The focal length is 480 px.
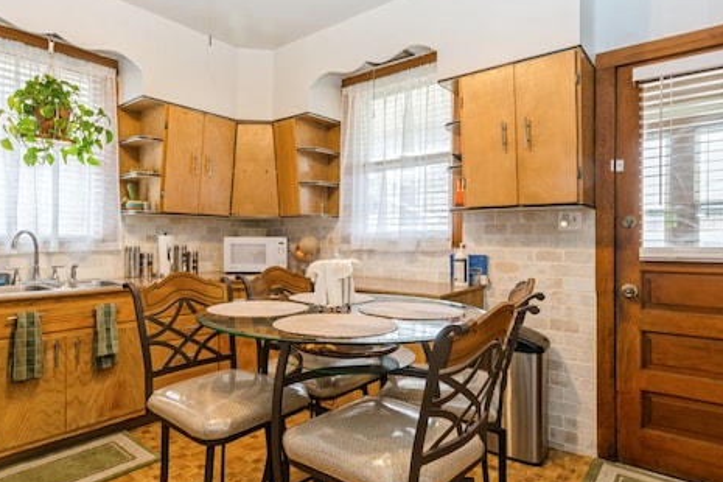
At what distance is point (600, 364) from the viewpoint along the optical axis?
2774 mm

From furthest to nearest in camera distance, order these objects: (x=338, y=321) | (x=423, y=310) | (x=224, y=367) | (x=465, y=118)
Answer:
(x=224, y=367), (x=465, y=118), (x=423, y=310), (x=338, y=321)

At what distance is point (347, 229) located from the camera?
3.89 m

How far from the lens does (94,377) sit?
2719mm

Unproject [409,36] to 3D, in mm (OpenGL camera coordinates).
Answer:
(317, 1378, -3250)

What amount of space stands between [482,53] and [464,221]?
105 cm

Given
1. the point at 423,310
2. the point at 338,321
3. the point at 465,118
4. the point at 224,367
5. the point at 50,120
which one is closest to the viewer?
the point at 338,321

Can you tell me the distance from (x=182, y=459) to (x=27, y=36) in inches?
111

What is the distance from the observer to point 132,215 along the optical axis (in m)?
3.46

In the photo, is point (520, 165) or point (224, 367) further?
point (224, 367)

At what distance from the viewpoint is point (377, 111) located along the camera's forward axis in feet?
12.4

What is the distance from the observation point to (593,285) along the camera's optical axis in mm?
2791

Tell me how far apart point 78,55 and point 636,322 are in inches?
153

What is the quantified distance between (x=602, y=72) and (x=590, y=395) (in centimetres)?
181

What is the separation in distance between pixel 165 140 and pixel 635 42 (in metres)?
3.00

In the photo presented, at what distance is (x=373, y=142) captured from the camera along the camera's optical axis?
3.78 m

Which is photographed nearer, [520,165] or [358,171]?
[520,165]

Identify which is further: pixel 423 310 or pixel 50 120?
pixel 50 120

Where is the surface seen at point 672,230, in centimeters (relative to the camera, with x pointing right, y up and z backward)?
(160, 5, -261)

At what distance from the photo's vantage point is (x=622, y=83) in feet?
8.93

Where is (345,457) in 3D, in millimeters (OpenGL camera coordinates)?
(-46, -595, -1322)

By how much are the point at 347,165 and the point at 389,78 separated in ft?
2.43

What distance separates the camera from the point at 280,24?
3628 mm
